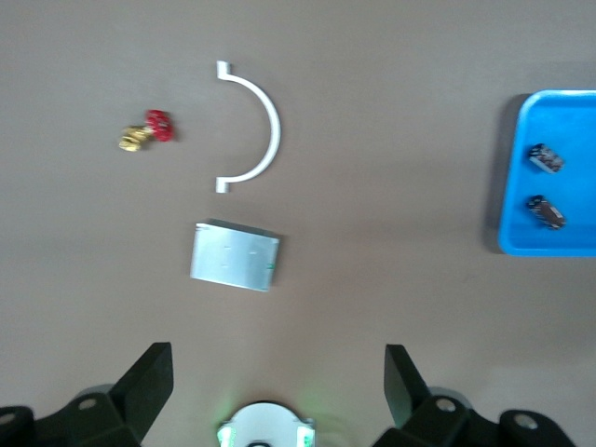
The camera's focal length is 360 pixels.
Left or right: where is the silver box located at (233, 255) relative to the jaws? Easy: left.
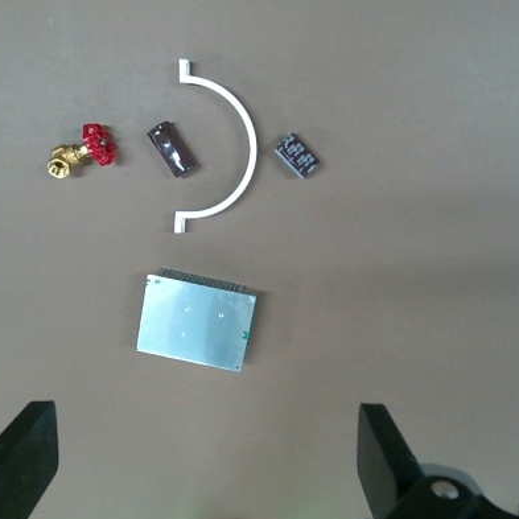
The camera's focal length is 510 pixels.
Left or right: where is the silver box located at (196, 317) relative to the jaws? Easy: left.
